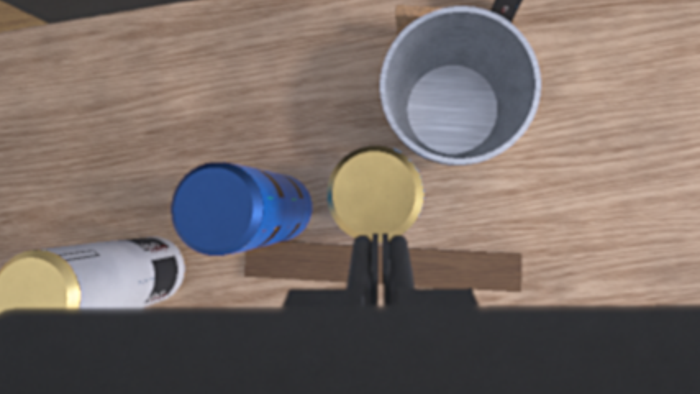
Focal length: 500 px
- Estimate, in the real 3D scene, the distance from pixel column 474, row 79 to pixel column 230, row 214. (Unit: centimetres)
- 22.2 cm
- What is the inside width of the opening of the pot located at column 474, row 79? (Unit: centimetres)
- 9.4 cm
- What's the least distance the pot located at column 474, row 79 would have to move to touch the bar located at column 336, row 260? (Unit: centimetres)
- 6.9 cm
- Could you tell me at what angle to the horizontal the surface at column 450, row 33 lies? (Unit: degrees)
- 84 deg
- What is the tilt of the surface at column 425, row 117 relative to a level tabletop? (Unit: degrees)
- 0 deg
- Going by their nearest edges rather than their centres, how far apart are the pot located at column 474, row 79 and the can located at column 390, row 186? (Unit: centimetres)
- 0.9 cm
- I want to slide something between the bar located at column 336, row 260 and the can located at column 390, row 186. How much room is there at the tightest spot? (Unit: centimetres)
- 1.3 cm
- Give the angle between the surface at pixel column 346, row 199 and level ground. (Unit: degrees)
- 0 deg
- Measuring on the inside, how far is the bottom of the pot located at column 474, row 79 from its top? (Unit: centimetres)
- 8.2 cm
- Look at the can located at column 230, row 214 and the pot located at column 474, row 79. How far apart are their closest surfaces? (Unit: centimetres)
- 8.2 cm
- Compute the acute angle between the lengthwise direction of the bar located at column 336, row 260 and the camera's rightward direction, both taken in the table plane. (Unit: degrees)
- 3 deg
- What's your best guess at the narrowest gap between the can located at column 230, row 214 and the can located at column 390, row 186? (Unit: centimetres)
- 3.6 cm
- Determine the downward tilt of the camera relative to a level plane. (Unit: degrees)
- 82 deg
